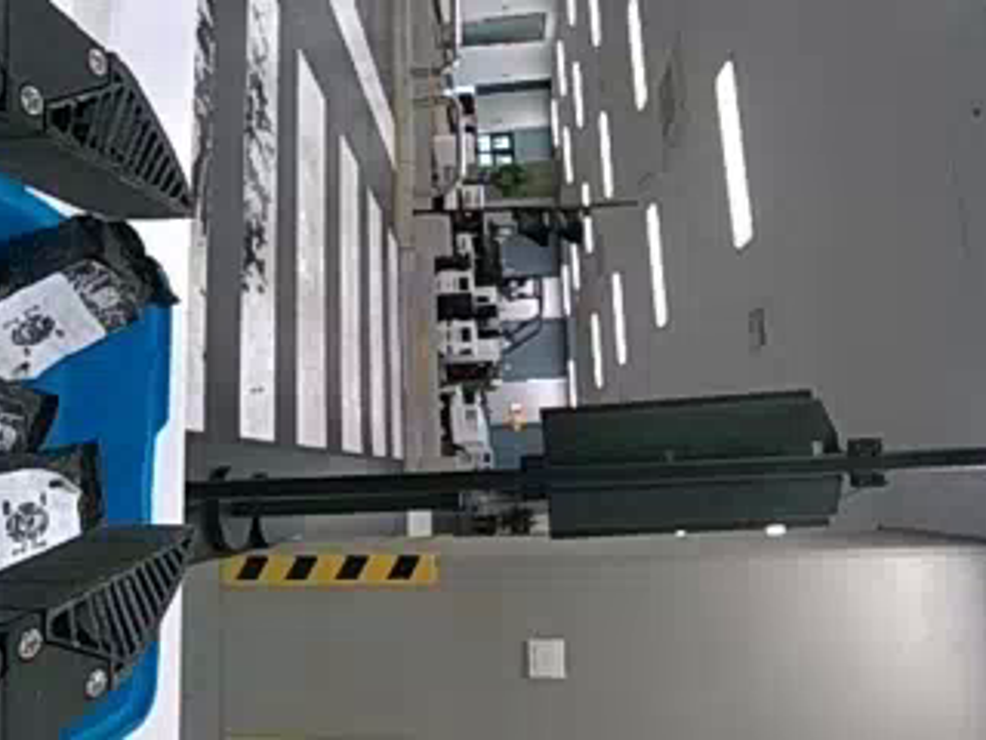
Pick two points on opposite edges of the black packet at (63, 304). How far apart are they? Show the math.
Actual size ~ 7.3 cm
Edges: (26, 236), (87, 347)
Size in pixels = sqrt((87 - 26)**2 + (347 - 236)**2) = 127 px
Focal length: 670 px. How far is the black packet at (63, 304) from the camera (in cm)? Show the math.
Depth = focal length * actual size / size in pixels = 670 * 7.3 / 127 = 38.5 cm
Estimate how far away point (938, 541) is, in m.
2.254
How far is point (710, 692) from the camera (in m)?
2.185
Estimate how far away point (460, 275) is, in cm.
778.9
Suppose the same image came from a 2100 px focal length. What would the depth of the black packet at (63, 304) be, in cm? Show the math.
Depth = focal length * actual size / size in pixels = 2100 * 7.3 / 127 = 120.7 cm
